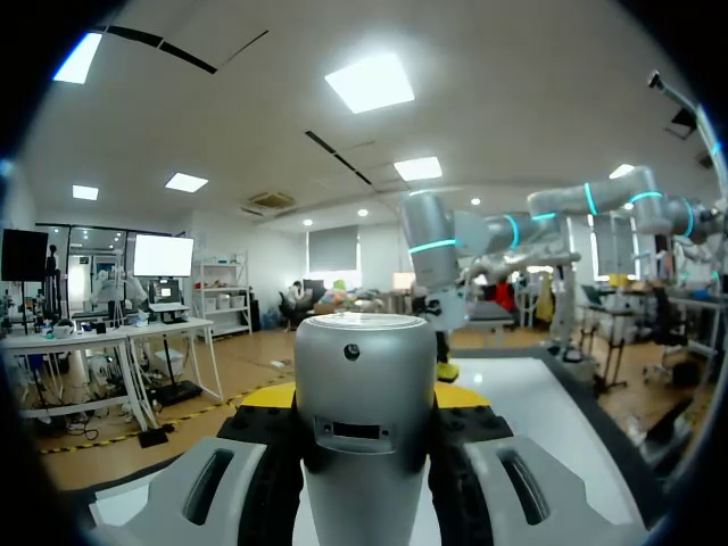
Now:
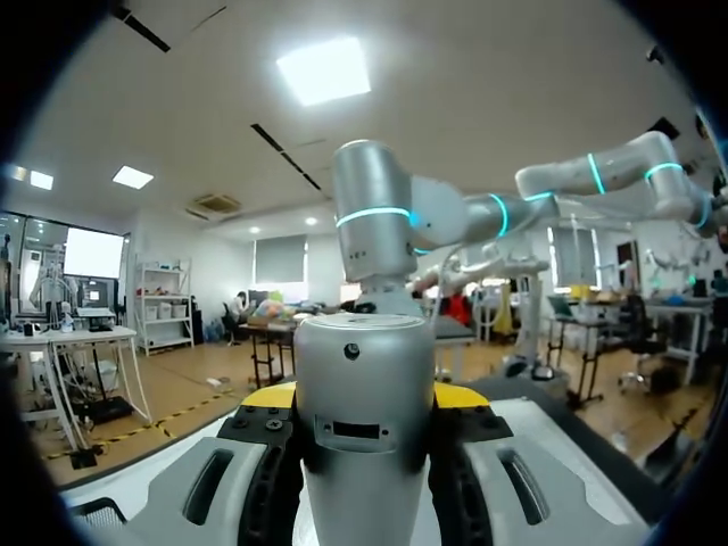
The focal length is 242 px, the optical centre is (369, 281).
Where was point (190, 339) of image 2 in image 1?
[248, 327]
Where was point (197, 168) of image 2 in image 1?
[252, 171]
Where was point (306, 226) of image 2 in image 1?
[358, 218]
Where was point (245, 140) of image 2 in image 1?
[298, 145]
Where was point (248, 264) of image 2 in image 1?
[302, 255]
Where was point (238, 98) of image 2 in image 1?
[290, 109]
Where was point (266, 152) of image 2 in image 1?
[320, 155]
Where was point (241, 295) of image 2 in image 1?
[297, 284]
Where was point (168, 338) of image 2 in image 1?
[227, 326]
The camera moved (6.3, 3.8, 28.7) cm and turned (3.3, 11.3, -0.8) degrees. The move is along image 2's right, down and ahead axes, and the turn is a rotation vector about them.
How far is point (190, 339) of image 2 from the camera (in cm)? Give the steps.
Match in image 1: (248, 327)
Lens distortion: too large to triangulate
Depth by eye ≈ 361.5 cm
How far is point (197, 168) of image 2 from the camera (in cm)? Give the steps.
Match in image 1: (252, 171)
Lens distortion: too large to triangulate
Depth by eye ≈ 229.7 cm
